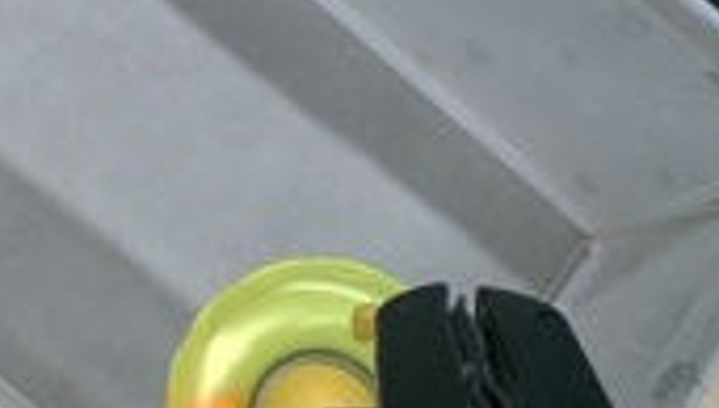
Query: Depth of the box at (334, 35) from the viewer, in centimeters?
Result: Roughly 52.3 cm.
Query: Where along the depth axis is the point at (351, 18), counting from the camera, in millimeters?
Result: The point at (351, 18) sits about 525 mm away.
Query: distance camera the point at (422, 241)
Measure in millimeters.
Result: 504 mm, roughly.
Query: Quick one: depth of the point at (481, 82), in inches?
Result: Depth: 19.7 in.
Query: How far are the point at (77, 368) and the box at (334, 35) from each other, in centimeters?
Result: Close to 22.7 cm.
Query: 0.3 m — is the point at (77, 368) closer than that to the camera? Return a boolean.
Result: False
